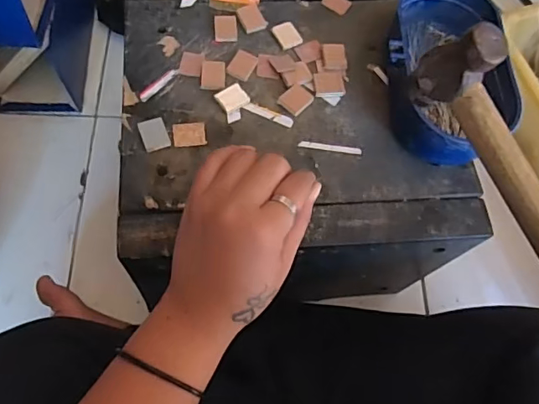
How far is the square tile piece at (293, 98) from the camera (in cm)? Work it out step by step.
Edges: (284, 110), (307, 88)
Actual span ≈ 2.6 cm
Apparent span = √((307 - 284)² + (110 - 88)²) = 32 px
Focal length ≈ 480 px
Distance from the camera = focal length × actual span / apparent span = 480 × 2.6 / 32 = 39.0 cm
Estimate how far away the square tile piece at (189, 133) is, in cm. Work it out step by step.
Edges: (172, 134), (206, 134)
Actual span ≈ 2.7 cm
Apparent span = 206 - 172 = 34 px
Distance from the camera = focal length × actual span / apparent span = 480 × 2.7 / 34 = 38.1 cm
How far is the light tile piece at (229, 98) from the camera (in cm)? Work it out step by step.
Edges: (220, 106), (244, 90)
Actual span ≈ 2.3 cm
Apparent span = √((244 - 220)² + (106 - 90)²) = 29 px
Distance from the camera = focal length × actual span / apparent span = 480 × 2.3 / 29 = 38.1 cm
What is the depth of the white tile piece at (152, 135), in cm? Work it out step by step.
Edges: (149, 119), (159, 150)
Actual span ≈ 2.5 cm
Apparent span = √((159 - 149)² + (150 - 119)²) = 33 px
Distance from the camera = focal length × actual span / apparent span = 480 × 2.5 / 33 = 36.4 cm
